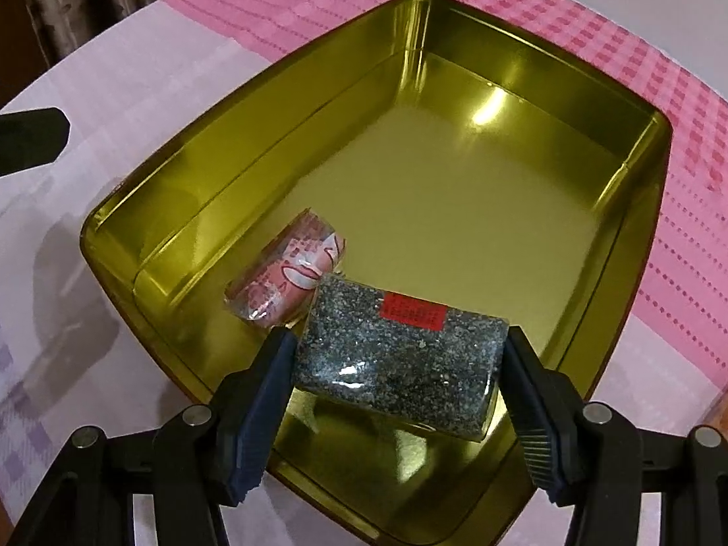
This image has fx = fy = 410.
- Is the speckled bar small enough across to fit a 0.5 inches opening?
- no
- What's the z-distance of the speckled bar from the camera? Roughly is fine.
- 4 inches
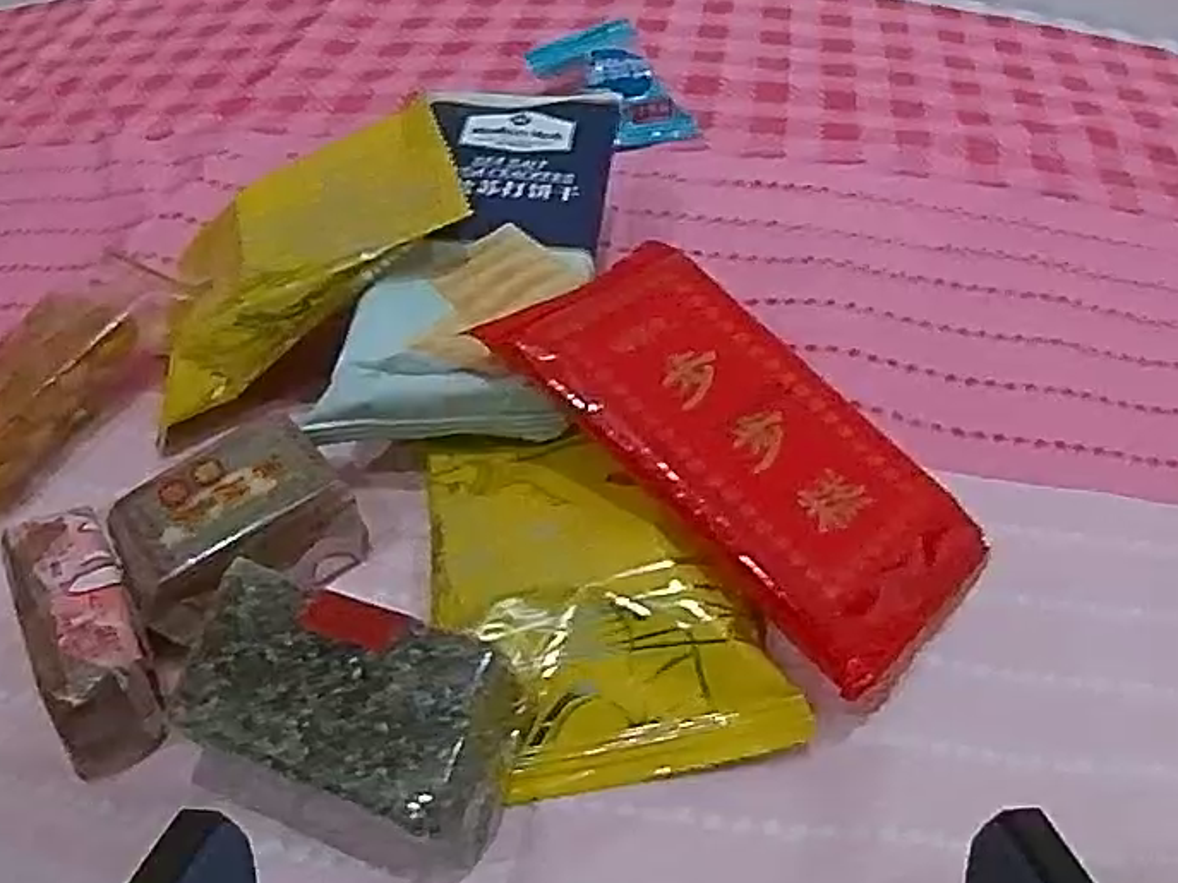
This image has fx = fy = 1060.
- What's the z-distance of the blue packet at 525,158 from the camera? Roughly is fine.
- 10 inches
